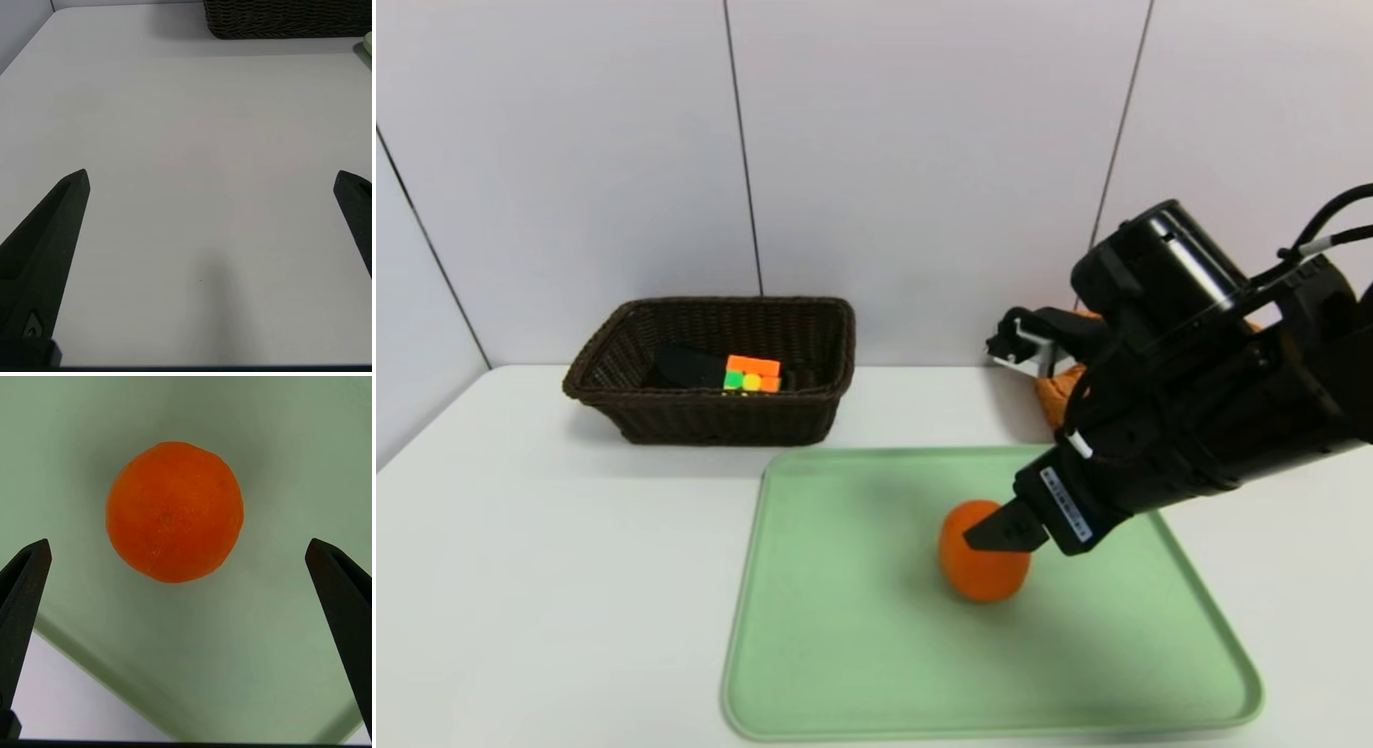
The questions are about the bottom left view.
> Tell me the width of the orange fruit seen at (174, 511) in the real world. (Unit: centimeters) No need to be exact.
7 cm
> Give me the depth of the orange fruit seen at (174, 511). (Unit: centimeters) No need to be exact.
15 cm
